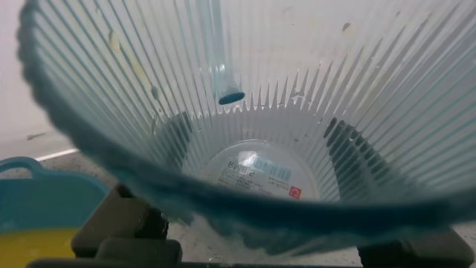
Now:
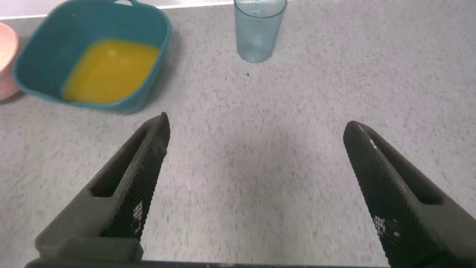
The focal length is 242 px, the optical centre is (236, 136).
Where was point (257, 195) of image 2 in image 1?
out of view
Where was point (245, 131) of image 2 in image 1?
out of view
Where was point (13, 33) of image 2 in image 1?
out of view
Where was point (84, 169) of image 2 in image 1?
out of view
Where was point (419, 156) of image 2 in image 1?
out of view
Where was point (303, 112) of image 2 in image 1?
out of view
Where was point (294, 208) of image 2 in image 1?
out of view
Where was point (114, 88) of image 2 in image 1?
out of view
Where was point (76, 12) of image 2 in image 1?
out of view
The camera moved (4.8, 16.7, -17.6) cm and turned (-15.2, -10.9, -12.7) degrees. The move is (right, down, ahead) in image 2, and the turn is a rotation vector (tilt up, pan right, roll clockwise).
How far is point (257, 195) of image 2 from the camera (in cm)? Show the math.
Match in image 1: out of view, so can't triangulate
Estimated depth ≈ 36.1 cm
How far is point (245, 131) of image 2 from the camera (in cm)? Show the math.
Match in image 1: out of view, so can't triangulate
Estimated depth ≈ 40.5 cm
